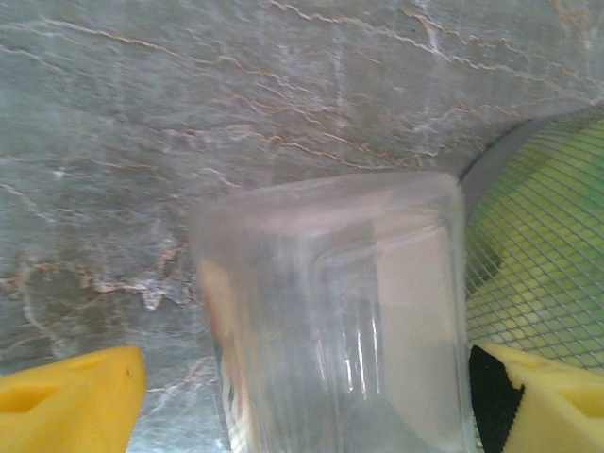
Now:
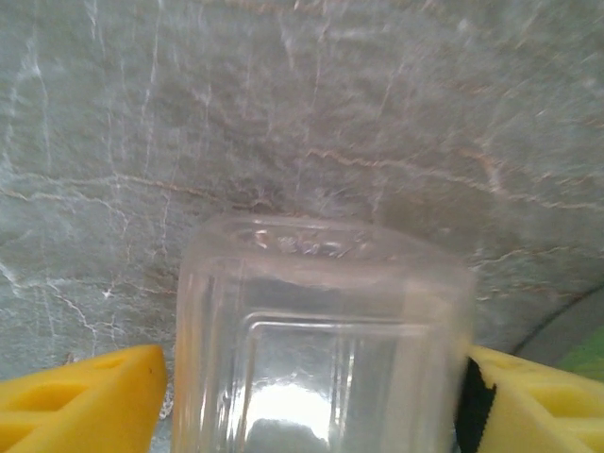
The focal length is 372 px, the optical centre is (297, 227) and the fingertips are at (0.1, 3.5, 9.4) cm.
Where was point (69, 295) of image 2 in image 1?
[7, 180]
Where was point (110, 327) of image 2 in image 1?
[71, 214]
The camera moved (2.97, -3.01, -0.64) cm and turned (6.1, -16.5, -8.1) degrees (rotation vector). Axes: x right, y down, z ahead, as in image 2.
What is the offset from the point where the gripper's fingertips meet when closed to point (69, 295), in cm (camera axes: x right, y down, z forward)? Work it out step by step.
Same point in image 1: (7, 180)
Lens distortion: small
Corrected for the turn = (7, 180) rotated by (-6.1, 16.5, 8.1) degrees = (158, 197)
Shift in y = 197 - 295 = -98 px
Pixels from centre = 197 - 227 = -30 px
Depth = (focal length * move down - pixels from centre * move ahead) / shift = (372 * (-3.01) - (-30) * (-0.64)) / (-98) = (-1119.72 - 19.2) / (-98) = -1138.92 / (-98) = 11.6 cm
Right of the camera = (x - centre x) * depth / focal length = (69 - 297) * 11.6 / 372 = -7.1 cm
Down from the camera = (y - centre y) * depth / focal length = (295 - 227) * 11.6 / 372 = 2.1 cm
Offset = (right, down, depth) - fingertips = (-7.1, 2.1, 11.6) - (0.1, 3.5, 9.4) = (-7.2, -1.4, 2.2) cm
If I closed now, would that point be between the fingertips? no
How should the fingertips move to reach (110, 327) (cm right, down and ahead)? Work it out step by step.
Same point in image 1: (71, 214)
Lens distortion: small
Corrected for the turn = (71, 214) rotated by (-6.1, 16.5, 8.1) degrees = (200, 232)
Shift in y = 232 - 327 = -95 px
Pixels from centre = 232 - 227 = 5 px
Depth = (focal length * move down - pixels from centre * move ahead) / shift = (372 * (-3.01) - 5 * (-0.64)) / (-95) = (-1119.72 - (-3.2)) / (-95) = -1116.52 / (-95) = 11.8 cm
Right of the camera = (x - centre x) * depth / focal length = (110 - 297) * 11.8 / 372 = -5.9 cm
Down from the camera = (y - centre y) * depth / focal length = (327 - 227) * 11.8 / 372 = 3.2 cm
Offset = (right, down, depth) - fingertips = (-5.9, 3.2, 11.8) - (0.1, 3.5, 9.4) = (-6.0, -0.3, 2.4) cm
If I closed now, would that point be between the fingertips? no
